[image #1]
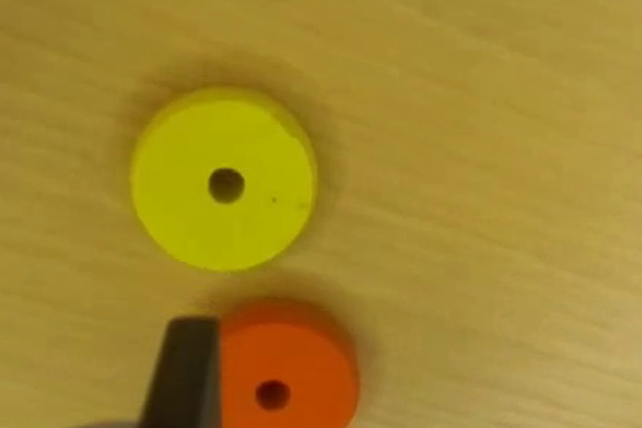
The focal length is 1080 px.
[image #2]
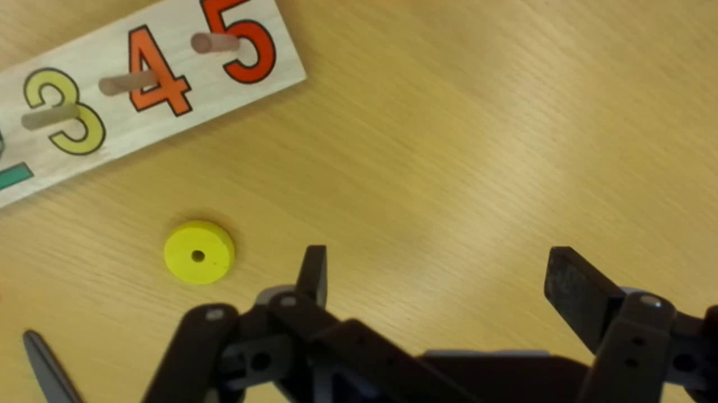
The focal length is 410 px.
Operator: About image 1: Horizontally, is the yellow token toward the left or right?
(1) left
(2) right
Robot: 1
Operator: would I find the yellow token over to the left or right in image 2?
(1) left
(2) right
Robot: 1
